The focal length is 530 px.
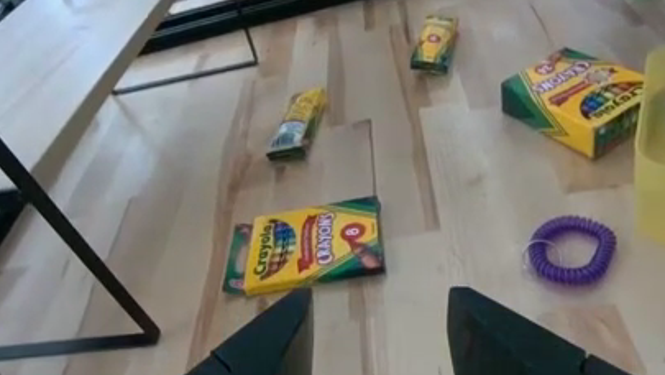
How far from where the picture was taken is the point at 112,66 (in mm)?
363

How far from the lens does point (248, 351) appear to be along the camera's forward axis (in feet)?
0.245

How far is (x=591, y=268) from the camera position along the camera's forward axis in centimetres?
30.9

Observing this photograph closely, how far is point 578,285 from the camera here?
0.309 meters

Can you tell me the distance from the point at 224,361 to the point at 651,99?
0.383m

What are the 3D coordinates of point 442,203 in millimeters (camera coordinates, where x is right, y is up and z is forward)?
(81, -12, 391)

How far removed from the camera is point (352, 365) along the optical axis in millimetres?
308

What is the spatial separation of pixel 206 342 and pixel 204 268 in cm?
7.0

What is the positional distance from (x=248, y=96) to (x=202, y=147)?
91 millimetres

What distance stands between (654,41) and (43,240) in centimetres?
58.0

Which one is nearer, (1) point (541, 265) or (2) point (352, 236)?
(1) point (541, 265)

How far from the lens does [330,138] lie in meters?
0.492

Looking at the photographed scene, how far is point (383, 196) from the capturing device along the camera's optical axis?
16.31 inches

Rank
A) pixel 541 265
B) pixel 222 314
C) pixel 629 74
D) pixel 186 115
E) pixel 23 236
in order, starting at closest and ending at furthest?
pixel 541 265 < pixel 222 314 < pixel 629 74 < pixel 23 236 < pixel 186 115

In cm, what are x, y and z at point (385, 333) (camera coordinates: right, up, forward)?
(3.2, -8.9, 31.9)

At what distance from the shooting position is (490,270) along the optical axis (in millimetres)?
335

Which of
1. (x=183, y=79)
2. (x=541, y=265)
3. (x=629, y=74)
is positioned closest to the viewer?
(x=541, y=265)

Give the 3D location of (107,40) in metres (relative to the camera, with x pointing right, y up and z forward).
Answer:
(-0.167, 0.109, 0.400)

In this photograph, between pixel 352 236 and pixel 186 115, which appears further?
pixel 186 115

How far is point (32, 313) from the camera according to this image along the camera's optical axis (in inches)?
16.33

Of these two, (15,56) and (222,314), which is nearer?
(222,314)

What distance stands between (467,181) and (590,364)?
33.8 centimetres

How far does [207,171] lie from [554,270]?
31.9 cm
